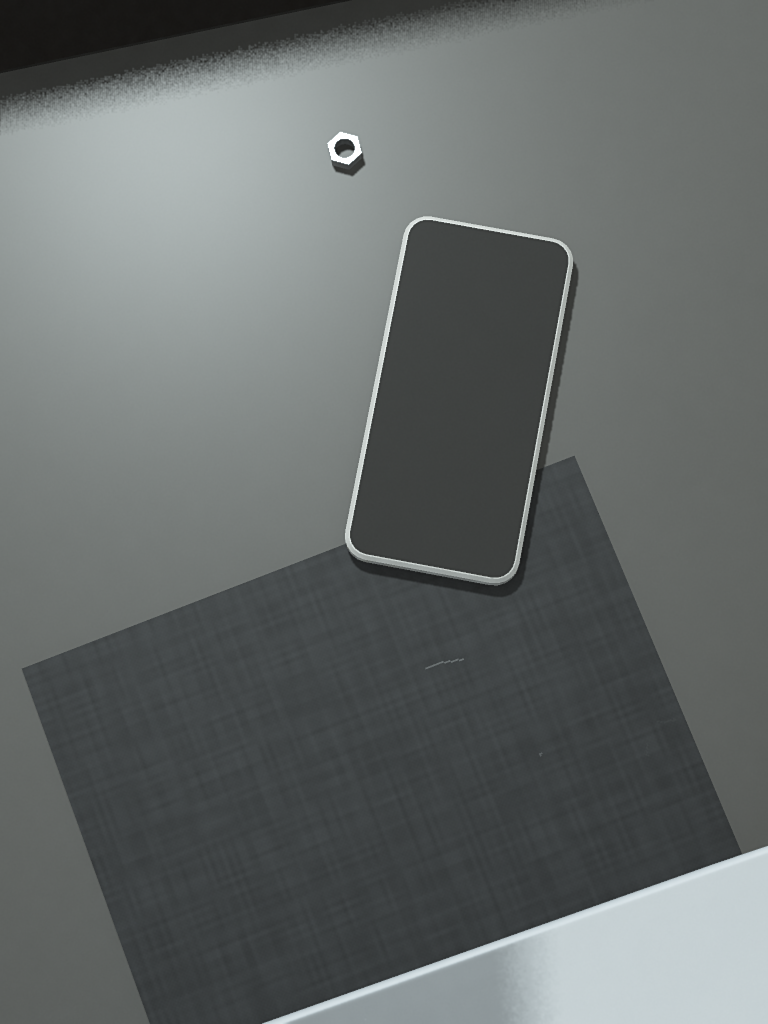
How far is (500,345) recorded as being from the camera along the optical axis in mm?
907

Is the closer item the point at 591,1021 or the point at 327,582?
the point at 591,1021

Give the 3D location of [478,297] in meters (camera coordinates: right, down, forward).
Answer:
(0.039, -0.088, 0.911)

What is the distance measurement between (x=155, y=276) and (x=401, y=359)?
4.33 inches

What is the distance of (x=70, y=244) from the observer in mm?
926

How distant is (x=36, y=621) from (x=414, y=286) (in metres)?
0.206

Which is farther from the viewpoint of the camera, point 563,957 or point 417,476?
point 417,476

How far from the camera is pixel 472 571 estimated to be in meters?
0.888

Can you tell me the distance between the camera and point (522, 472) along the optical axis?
2.939ft

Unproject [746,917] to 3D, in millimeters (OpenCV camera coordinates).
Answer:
(63, 71, 386)

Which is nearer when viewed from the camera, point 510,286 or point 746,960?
point 746,960

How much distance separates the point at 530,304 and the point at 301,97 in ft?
0.441

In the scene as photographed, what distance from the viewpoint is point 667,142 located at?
934 mm

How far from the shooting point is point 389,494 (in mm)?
894

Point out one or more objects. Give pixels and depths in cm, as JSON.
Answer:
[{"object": "nut", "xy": [348, 141], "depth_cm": 93.1}]

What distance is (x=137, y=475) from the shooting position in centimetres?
90.6

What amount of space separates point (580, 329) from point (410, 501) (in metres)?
0.103

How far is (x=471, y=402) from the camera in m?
0.902
